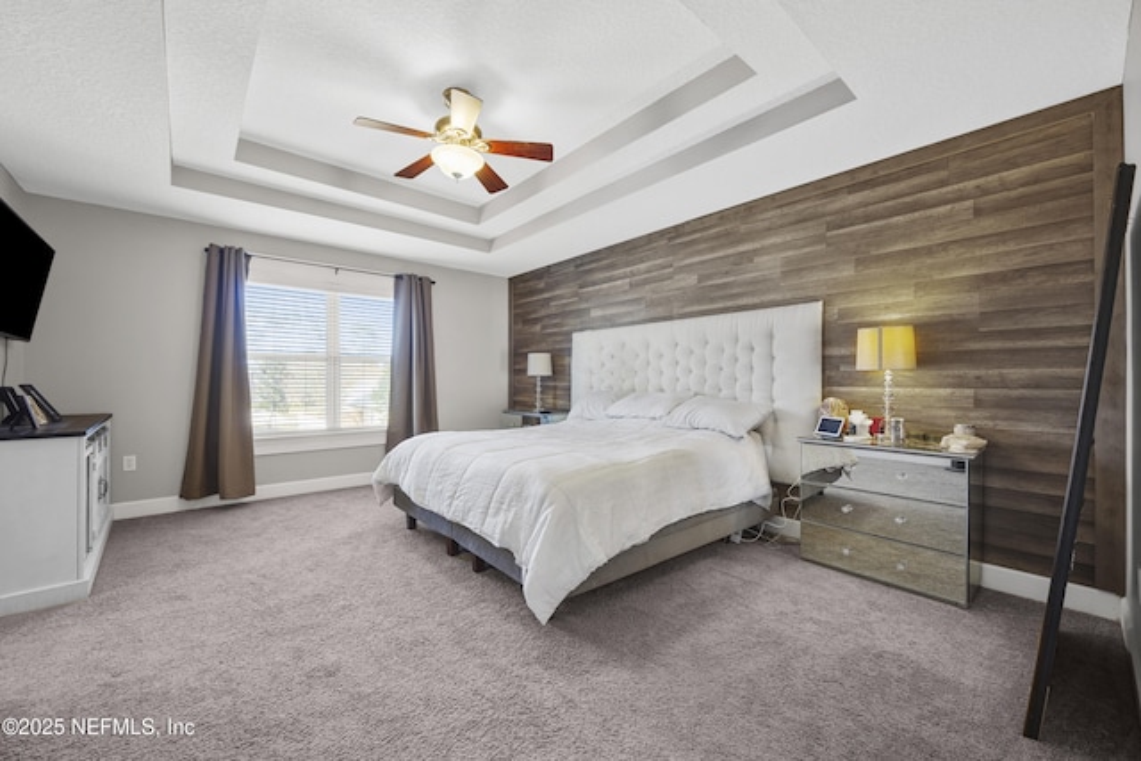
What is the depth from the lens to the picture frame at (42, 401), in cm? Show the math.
Edge pixels: (25, 383), (57, 422)
True span parallel to the image plane ≈ 30.2 cm
Span in the image = √((57 − 25)² + (422 − 383)²) = 50 px
Focal length ≈ 480 px
Depth = focal length × true span / span in the image = 480 × 30.2 / 50 = 289.9 cm
